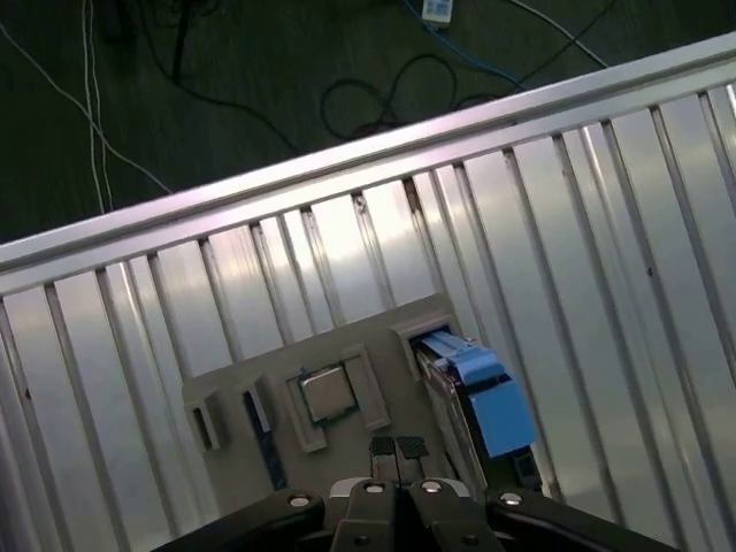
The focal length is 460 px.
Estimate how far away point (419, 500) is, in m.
0.109
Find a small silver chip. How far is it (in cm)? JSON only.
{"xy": [328, 393], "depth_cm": 32.2}
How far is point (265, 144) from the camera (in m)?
1.183
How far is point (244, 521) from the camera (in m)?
0.098
